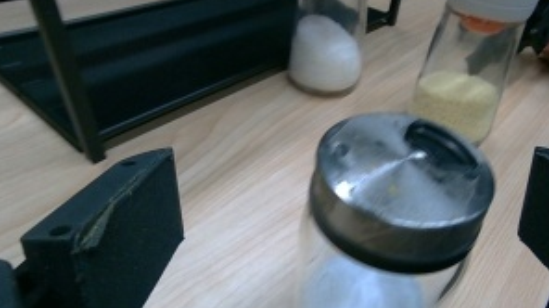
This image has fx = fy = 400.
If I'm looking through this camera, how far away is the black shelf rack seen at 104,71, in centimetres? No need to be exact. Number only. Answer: 38
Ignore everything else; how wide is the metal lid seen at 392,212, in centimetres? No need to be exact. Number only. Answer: 6
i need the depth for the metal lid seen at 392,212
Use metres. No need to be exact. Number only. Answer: 0.13
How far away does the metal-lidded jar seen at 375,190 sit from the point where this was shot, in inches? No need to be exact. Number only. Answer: 5
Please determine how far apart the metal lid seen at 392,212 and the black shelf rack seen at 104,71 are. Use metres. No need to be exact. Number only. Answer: 0.35
